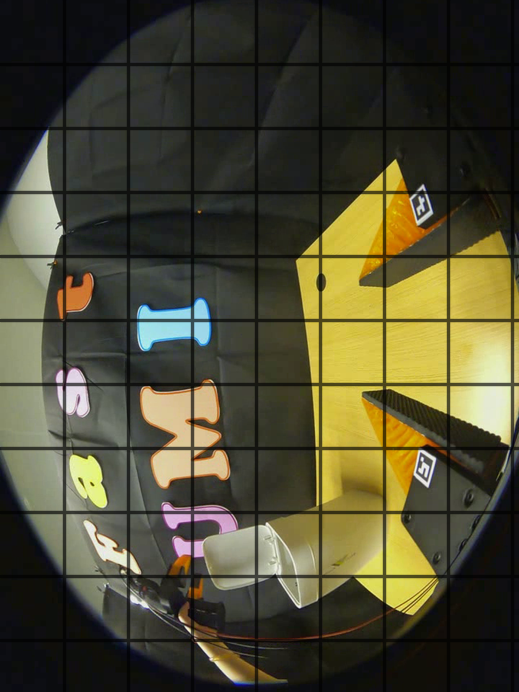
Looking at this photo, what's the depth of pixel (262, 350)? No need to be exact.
798 millimetres.
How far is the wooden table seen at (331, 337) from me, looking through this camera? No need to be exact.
643 millimetres.
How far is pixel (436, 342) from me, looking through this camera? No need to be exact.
288 millimetres.
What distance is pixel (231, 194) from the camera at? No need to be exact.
741 millimetres.
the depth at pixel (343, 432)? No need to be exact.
595 millimetres.
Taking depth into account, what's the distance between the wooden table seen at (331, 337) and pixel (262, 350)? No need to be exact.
274 millimetres.
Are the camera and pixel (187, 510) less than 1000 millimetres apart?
Yes.
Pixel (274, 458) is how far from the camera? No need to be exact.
762 millimetres.
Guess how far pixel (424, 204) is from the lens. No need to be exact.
54 millimetres.
